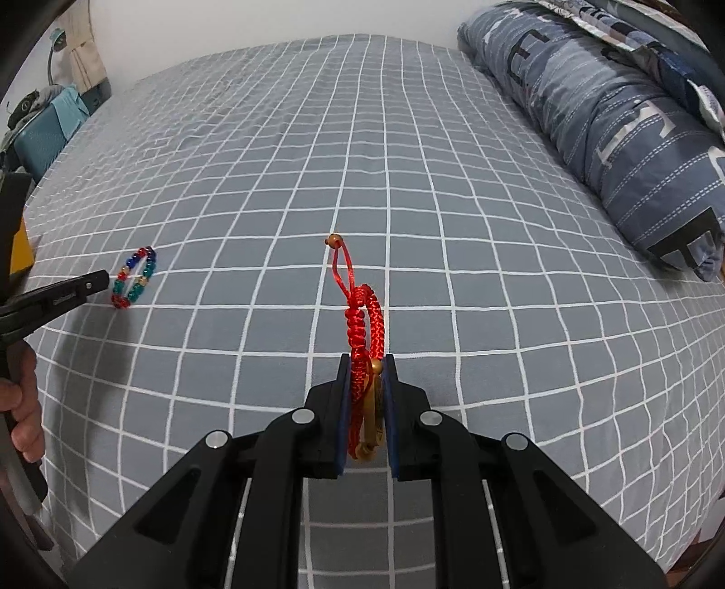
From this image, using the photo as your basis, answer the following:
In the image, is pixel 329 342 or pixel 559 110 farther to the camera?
pixel 559 110

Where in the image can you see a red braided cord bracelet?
[369,313]

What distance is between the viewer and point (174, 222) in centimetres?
24.6

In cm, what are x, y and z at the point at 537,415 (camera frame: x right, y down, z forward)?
(11.7, 8.5, 15.8)

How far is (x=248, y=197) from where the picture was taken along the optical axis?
0.885ft

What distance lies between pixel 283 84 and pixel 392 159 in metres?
0.411

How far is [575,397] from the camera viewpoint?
0.528 ft

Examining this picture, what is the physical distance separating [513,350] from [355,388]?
0.453ft

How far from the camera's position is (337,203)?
0.874 feet

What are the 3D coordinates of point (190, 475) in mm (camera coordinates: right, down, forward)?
(-43, 43, 45)

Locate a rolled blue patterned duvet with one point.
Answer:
(612, 118)

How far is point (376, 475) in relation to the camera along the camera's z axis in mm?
140

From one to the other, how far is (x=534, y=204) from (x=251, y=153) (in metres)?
0.378

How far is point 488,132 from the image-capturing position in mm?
404

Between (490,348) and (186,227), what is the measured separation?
305 mm

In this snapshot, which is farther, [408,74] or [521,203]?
[408,74]

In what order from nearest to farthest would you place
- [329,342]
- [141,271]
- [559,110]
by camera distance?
[329,342]
[141,271]
[559,110]

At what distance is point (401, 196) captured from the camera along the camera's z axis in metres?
0.278

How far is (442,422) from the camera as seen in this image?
0.226 feet
